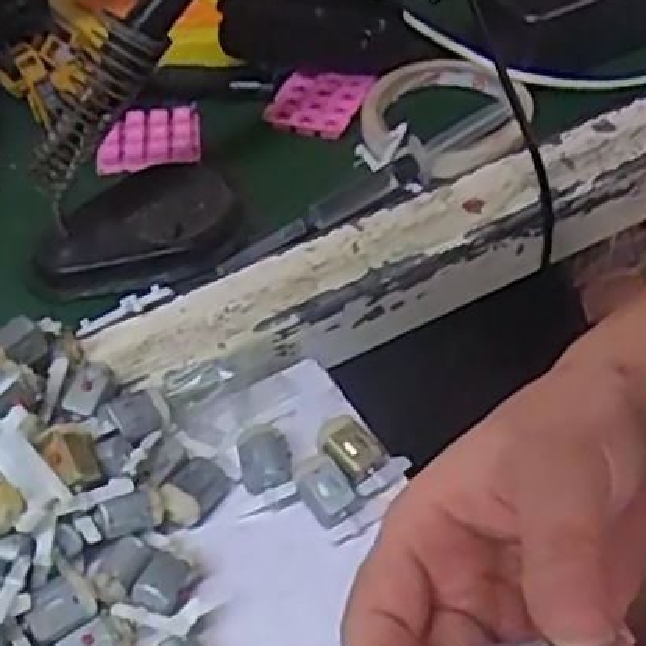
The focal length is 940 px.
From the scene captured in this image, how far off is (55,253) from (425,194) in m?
0.191

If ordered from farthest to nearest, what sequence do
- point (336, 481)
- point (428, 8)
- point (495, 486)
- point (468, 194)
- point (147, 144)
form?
point (428, 8), point (147, 144), point (468, 194), point (336, 481), point (495, 486)

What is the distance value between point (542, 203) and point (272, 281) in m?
0.142

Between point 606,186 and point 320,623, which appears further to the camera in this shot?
point 606,186

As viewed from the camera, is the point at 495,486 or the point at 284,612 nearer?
the point at 495,486

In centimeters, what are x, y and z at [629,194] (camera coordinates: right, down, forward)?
(16.3, -6.8, 51.7)

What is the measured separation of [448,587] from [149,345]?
0.699 feet

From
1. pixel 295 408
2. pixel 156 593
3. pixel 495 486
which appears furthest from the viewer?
pixel 295 408

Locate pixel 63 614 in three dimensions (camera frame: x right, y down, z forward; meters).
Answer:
(-0.094, 0.106, 0.330)

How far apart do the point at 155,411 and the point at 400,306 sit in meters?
0.148

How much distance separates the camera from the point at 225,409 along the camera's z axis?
1.382 feet

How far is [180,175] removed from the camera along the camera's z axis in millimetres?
524

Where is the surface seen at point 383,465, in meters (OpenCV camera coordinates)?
(0.025, 0.060, 0.391)

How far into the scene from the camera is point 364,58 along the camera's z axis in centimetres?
59.5

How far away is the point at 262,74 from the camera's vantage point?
58.6cm

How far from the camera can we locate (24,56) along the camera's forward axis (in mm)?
591

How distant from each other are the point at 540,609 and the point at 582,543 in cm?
2.0

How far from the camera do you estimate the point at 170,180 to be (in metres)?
0.521

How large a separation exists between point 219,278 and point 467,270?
0.126 meters

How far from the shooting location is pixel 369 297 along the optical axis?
460 millimetres

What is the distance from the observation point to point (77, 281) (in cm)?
46.7

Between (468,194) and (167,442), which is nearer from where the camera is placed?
(167,442)

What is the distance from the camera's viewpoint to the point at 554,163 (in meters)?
0.510
